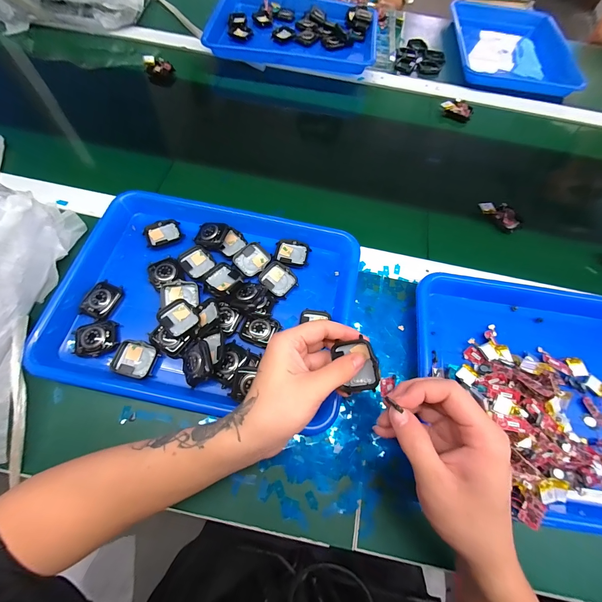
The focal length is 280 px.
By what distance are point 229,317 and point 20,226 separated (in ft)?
0.794

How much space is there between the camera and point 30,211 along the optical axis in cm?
31.1

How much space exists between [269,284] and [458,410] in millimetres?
244

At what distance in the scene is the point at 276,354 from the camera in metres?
0.236

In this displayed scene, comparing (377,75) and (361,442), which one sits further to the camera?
(377,75)

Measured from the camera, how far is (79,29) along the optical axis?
1.848 feet

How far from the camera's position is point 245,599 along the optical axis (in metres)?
0.308

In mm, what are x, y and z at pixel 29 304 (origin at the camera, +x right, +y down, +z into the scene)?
(-299, 4, 313)

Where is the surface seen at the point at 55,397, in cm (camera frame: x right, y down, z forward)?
(-25.9, 10.2, 30.0)

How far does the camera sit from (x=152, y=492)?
217mm

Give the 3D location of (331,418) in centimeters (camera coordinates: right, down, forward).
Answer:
(3.1, 12.0, 29.0)

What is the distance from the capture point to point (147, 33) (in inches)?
23.28

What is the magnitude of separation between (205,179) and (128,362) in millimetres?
1583

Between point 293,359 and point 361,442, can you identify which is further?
point 361,442

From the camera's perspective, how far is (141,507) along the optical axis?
0.219m

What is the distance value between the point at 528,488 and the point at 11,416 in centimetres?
49.0

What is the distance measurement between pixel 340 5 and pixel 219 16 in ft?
0.844

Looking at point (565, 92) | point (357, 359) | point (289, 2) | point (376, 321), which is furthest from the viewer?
point (289, 2)

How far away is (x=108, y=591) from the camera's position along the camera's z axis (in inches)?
29.29

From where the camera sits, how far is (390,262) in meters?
0.393

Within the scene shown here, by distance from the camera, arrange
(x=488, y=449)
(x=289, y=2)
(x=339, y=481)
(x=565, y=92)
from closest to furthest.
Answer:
(x=488, y=449), (x=339, y=481), (x=565, y=92), (x=289, y=2)

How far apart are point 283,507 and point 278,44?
75.3 cm

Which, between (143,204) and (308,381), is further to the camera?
(143,204)
